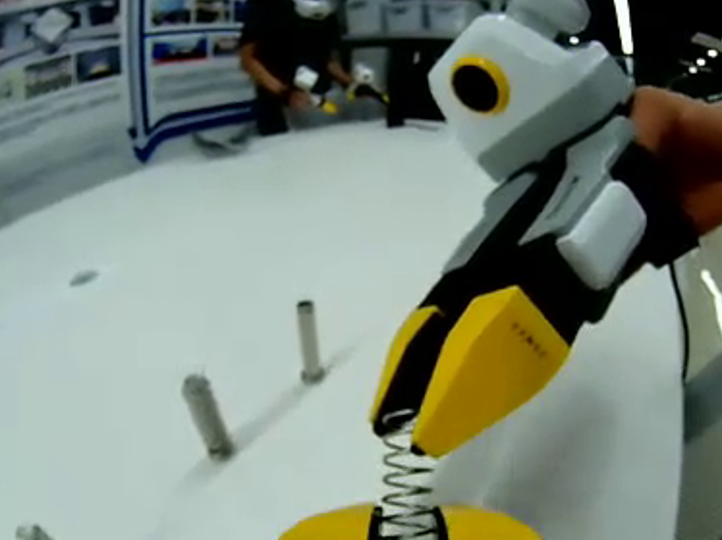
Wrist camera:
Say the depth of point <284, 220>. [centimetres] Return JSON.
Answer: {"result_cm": 55.1}
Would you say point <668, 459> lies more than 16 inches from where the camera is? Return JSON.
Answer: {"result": false}
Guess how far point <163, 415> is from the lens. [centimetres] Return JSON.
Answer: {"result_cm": 23.6}
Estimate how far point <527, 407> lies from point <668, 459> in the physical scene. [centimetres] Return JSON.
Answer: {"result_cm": 10.5}
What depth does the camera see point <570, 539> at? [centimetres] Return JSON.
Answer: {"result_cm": 15.1}
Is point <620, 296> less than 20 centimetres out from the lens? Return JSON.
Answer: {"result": false}
